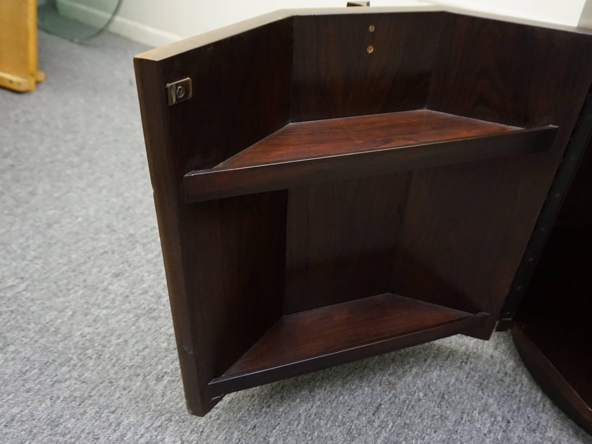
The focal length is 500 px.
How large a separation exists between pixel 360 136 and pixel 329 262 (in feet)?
0.91

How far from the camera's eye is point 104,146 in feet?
5.37

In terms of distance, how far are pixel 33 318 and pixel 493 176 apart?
37.6 inches

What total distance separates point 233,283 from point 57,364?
0.48 meters

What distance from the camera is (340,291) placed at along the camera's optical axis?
3.06 ft

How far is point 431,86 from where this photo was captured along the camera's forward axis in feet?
2.49

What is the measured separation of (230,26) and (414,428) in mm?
738

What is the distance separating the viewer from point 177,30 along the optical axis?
2096 mm

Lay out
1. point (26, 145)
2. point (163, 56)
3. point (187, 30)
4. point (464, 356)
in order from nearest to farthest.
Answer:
point (163, 56)
point (464, 356)
point (26, 145)
point (187, 30)

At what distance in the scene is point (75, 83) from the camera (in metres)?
1.96

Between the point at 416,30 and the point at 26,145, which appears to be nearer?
the point at 416,30

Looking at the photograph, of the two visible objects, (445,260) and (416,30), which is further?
(445,260)

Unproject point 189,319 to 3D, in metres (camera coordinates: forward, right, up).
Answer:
(0.68, -0.14, -0.13)

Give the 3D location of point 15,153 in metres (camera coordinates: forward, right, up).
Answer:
(1.57, -0.84, 0.21)

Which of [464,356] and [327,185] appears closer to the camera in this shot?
[327,185]

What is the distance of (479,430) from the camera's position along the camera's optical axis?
900 mm

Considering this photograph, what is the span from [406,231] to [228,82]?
472 mm

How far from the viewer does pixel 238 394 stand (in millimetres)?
954

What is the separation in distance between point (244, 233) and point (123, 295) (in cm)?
55

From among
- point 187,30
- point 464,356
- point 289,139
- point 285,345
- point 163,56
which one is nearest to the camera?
point 163,56

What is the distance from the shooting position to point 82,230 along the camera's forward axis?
132 centimetres

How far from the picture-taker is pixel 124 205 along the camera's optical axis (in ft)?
4.63

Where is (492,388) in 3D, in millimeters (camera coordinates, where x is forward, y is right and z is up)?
(969, 386, -328)
